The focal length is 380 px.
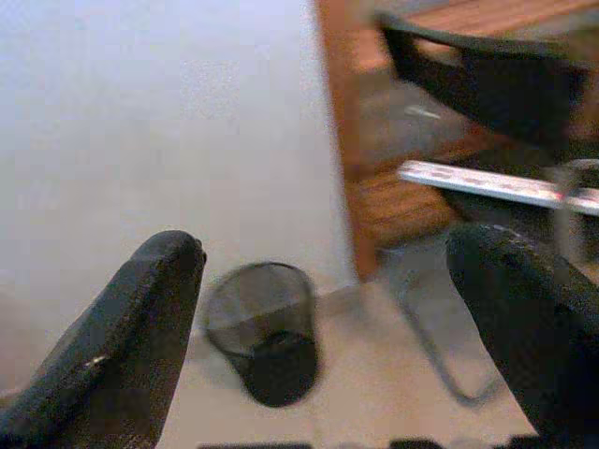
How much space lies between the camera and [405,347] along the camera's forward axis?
865mm

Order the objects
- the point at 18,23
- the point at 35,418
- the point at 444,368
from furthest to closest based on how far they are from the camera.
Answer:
the point at 444,368
the point at 18,23
the point at 35,418

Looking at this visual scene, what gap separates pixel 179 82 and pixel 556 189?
600mm

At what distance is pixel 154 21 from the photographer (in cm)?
56.9

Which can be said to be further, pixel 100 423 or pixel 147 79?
pixel 147 79

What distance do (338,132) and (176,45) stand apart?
1.077ft

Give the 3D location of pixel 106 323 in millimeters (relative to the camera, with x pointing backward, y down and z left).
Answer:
(-64, 18, 33)

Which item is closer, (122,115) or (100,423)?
(100,423)

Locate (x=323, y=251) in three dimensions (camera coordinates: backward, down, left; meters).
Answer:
(-0.892, 0.074, -0.054)

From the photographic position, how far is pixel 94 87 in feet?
1.967

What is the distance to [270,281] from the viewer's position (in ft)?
2.931

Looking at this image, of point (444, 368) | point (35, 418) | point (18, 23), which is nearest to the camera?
point (35, 418)

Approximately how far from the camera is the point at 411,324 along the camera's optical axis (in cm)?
90.1

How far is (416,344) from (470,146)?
0.455 metres

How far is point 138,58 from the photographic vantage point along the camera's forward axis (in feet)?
1.940

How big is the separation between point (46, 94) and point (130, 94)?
123 millimetres

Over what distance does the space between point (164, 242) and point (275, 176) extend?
2.240ft

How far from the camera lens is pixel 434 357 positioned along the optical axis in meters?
0.836

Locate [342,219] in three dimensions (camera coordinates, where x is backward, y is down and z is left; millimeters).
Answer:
(-858, -1, -94)

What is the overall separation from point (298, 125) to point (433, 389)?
60.9 cm

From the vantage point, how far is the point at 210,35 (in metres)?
0.597

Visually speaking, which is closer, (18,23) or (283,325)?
(18,23)

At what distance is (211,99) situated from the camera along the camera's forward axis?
0.651m
